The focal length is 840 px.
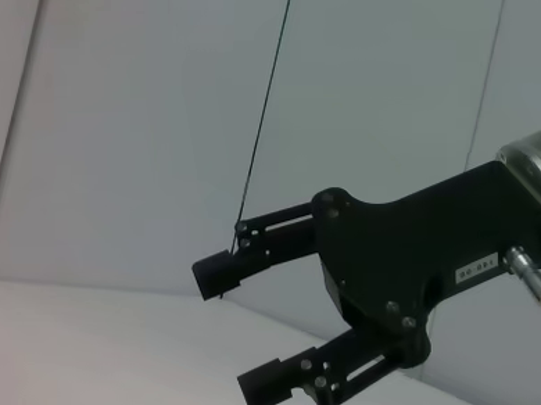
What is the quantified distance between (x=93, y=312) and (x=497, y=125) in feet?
1.782

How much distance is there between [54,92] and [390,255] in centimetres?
82.6

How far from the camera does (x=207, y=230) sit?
50.87 inches

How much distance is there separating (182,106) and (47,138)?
20.3cm

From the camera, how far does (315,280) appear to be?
120.6 centimetres

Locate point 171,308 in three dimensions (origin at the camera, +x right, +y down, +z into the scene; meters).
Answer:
(-0.136, 0.146, 1.182)

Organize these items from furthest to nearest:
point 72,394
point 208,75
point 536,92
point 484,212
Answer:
point 208,75 → point 536,92 → point 72,394 → point 484,212

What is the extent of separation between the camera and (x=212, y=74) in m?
1.245

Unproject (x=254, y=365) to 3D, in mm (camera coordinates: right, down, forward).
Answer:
(-17, 180, 949)

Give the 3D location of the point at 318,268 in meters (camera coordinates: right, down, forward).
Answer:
(0.068, 0.094, 1.207)

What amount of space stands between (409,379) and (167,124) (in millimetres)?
488

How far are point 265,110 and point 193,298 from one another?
1.023 feet

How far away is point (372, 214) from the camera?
0.379m

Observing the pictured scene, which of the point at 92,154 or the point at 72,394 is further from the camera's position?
the point at 92,154

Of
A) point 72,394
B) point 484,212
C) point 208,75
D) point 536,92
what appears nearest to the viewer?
point 484,212

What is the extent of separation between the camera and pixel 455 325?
103.7 centimetres

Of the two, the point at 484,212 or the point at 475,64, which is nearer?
the point at 484,212

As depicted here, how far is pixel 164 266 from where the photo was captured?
1255 mm

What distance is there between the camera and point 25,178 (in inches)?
43.42

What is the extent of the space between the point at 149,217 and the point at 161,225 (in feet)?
0.081

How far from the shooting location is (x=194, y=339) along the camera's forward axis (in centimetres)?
102.3

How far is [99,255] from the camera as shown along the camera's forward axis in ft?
3.896
